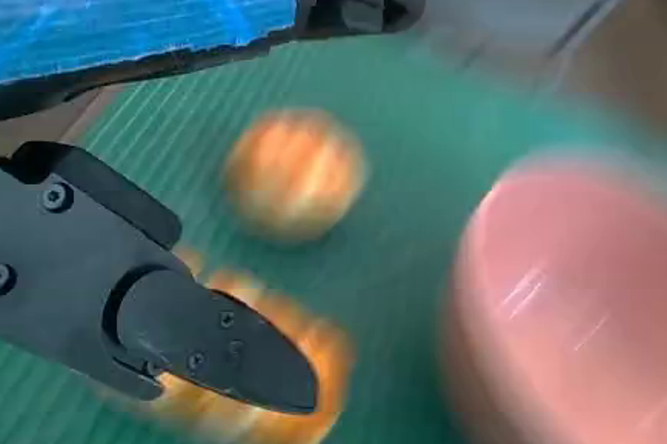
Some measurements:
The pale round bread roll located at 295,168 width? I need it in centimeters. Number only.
7
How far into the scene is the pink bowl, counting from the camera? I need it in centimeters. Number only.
32
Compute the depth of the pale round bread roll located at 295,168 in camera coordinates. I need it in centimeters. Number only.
32
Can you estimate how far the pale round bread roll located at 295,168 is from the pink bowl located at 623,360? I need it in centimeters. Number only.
20
